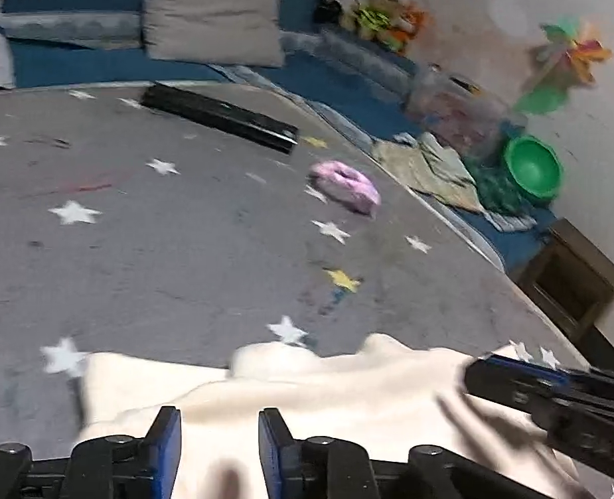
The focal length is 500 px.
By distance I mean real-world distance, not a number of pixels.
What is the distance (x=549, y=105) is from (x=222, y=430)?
6.124 feet

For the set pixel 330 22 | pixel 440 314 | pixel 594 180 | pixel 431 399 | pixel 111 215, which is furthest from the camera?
pixel 330 22

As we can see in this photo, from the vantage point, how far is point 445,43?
1.930m

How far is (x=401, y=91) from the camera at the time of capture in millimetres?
1898

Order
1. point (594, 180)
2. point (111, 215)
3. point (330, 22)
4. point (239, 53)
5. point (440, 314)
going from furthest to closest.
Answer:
1. point (330, 22)
2. point (239, 53)
3. point (594, 180)
4. point (440, 314)
5. point (111, 215)

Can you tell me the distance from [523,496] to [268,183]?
14.32 inches

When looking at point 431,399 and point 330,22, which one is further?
point 330,22

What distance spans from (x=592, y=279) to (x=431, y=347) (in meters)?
1.476

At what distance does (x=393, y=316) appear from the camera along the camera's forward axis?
0.334 m

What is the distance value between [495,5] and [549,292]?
1.121 meters

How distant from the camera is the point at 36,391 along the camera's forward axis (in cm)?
19.0

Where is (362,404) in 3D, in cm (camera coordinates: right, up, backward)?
(2.7, -7.1, -22.3)

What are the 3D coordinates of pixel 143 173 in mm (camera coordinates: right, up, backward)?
(-125, 61, -365)

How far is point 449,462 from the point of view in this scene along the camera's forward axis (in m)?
0.090

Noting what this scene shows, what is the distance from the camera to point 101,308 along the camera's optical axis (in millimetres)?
244

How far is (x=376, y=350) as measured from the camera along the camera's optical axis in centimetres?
26.3

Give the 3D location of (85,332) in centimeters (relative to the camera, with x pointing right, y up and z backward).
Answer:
(-11.0, -4.1, -22.8)

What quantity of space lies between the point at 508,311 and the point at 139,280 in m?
0.305

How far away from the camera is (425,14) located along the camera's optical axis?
6.441ft

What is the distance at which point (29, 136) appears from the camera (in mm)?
353

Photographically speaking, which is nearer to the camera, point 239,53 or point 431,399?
point 431,399

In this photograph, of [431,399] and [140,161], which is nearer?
[431,399]

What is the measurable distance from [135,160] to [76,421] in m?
0.243
